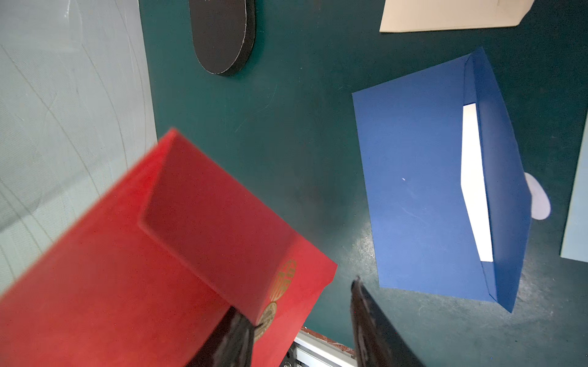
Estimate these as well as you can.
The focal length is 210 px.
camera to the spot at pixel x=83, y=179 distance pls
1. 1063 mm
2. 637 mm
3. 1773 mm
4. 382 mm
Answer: 4
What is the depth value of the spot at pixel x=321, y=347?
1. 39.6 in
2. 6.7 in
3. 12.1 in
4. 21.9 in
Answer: 3
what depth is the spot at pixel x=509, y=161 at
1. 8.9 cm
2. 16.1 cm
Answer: 2
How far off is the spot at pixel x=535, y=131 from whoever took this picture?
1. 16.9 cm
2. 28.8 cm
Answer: 1
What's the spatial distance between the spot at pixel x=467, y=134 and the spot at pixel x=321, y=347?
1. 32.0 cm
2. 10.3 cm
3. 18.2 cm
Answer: 1
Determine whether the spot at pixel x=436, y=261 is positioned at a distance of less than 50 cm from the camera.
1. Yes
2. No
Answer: 1
